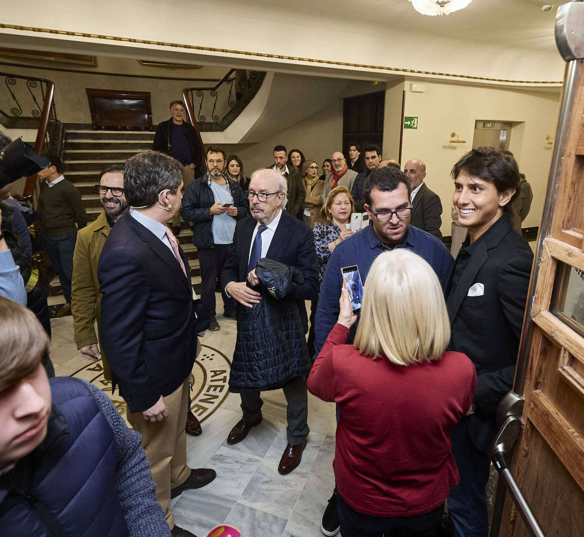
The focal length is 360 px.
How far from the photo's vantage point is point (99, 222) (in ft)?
7.27

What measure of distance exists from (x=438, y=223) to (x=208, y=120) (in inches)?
319

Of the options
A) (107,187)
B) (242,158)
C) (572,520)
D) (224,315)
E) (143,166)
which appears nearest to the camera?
(572,520)

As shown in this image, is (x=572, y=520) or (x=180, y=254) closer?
(x=572, y=520)

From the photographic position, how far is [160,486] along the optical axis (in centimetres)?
184

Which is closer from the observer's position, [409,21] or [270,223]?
[270,223]

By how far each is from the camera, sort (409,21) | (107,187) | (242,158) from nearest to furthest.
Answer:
1. (107,187)
2. (409,21)
3. (242,158)

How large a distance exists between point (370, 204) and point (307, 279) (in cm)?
65

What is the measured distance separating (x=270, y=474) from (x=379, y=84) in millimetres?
7433

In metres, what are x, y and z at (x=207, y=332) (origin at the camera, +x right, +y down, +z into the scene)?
(-0.95, 0.72, 4.11)

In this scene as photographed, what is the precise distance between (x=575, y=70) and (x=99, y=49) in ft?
16.6

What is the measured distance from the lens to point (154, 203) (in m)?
1.67

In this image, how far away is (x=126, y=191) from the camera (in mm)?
1670

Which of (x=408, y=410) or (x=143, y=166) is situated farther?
(x=143, y=166)

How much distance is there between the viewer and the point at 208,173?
13.1ft

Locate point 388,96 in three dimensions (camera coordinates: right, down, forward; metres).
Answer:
(1.77, -3.14, 6.66)

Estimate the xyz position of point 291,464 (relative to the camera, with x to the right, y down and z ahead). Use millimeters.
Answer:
(-4, 1223, 2277)

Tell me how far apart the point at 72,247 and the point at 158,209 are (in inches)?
139

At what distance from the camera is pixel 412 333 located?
1021 millimetres

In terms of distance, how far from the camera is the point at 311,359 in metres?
2.97

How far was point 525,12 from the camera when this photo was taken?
5.02 metres

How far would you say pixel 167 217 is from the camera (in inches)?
68.4

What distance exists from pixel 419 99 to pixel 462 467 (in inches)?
254
